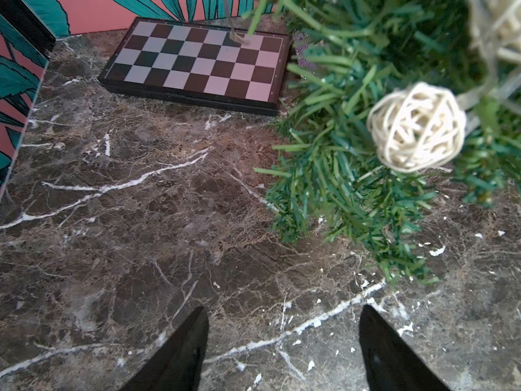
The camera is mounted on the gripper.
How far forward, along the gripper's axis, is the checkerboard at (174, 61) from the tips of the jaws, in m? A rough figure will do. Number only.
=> 0.34
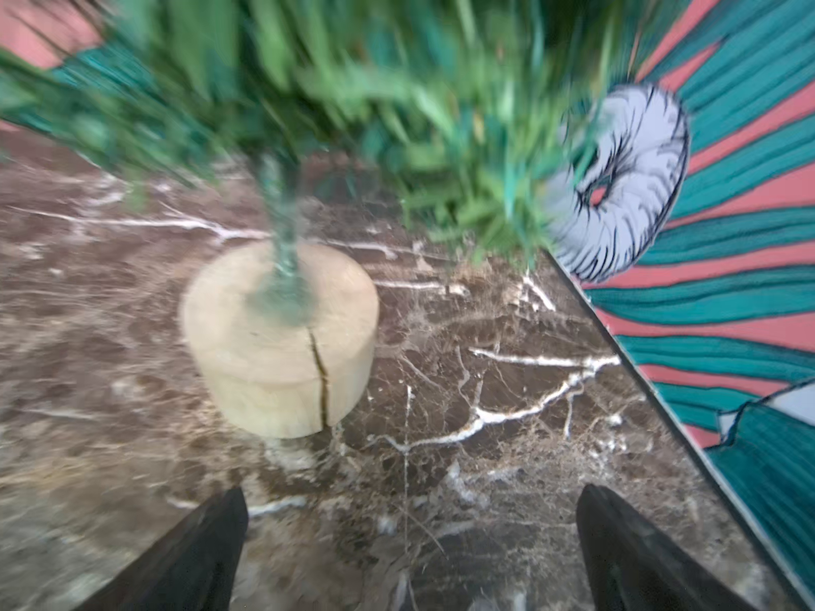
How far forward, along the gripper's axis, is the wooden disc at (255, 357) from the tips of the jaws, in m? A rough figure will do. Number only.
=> 0.06
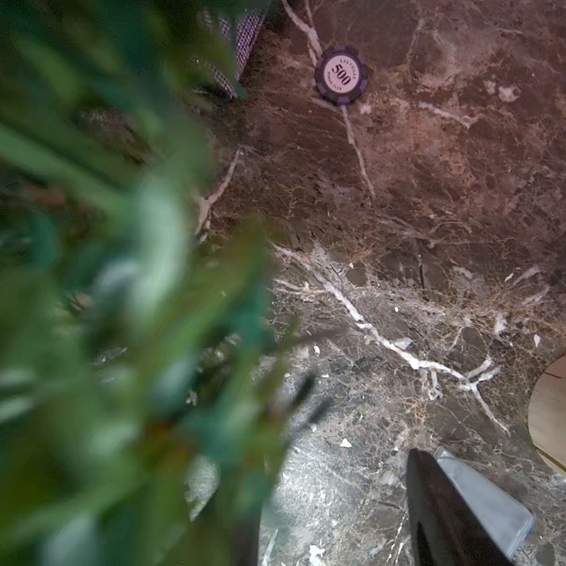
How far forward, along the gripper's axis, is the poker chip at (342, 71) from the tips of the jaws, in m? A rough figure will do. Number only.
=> 0.22
